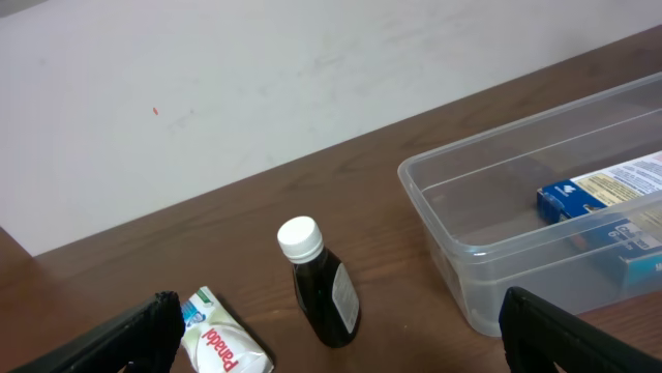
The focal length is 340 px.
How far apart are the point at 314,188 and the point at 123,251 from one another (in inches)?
13.05

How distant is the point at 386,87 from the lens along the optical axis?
58.4cm

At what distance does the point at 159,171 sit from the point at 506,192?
0.551 metres

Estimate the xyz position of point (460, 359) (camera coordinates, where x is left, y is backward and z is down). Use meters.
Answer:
(-0.092, -0.241, 0.124)

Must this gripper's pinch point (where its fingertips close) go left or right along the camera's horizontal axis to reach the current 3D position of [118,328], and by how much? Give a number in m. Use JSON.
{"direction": "left", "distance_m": 0.044}

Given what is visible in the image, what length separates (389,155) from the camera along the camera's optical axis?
0.525m

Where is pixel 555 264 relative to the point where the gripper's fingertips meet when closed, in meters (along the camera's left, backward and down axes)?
(-0.140, -0.113, 0.015)

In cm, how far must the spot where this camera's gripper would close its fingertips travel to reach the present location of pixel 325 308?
17.0

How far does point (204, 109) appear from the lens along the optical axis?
21.98 inches

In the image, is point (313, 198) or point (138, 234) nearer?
point (313, 198)

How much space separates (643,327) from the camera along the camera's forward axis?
220 mm

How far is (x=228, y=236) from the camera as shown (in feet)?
1.570

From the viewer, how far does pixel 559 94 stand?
51.7 cm

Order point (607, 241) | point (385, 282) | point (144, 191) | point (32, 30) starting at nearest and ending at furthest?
1. point (607, 241)
2. point (385, 282)
3. point (32, 30)
4. point (144, 191)

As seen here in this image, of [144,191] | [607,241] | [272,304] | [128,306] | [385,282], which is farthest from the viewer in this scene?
[144,191]

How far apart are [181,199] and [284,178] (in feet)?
0.694

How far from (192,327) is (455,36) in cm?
56.7

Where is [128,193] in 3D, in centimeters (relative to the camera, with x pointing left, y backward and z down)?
(37.3, -60.8, 1.1)

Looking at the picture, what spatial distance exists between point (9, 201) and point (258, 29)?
0.532 metres

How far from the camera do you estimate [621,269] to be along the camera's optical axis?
21.8 centimetres

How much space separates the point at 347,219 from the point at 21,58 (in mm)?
536

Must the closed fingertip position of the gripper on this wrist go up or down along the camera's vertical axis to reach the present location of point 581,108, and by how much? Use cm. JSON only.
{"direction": "up", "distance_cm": 10.3}

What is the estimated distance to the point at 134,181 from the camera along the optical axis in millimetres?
600

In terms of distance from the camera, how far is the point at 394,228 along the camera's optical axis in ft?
1.257

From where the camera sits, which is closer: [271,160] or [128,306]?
[128,306]

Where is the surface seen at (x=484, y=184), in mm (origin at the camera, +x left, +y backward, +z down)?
(-145, -322, -2)

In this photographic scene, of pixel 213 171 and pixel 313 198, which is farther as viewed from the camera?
pixel 213 171
